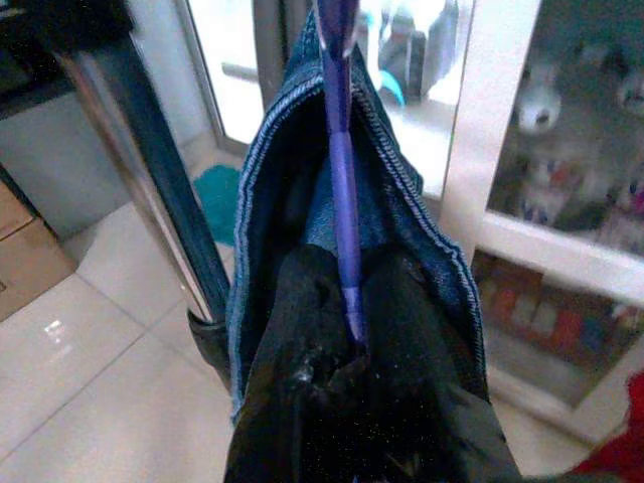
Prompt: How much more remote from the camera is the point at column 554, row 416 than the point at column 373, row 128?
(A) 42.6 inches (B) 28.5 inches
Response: B

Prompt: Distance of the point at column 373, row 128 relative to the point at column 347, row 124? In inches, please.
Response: 0.4 inches

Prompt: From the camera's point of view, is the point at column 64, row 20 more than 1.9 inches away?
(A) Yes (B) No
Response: A

